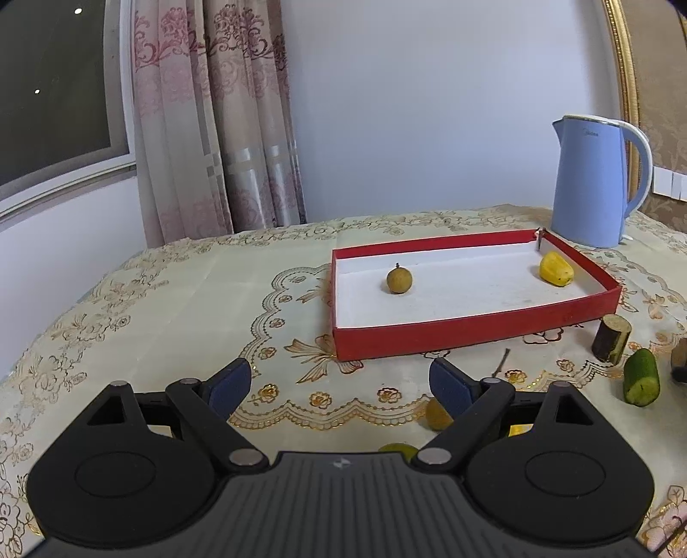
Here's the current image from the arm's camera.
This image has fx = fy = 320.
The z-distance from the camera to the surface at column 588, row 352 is 9 in.
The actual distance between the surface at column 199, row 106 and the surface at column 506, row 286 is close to 35 in.
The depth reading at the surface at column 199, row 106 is 29 in.
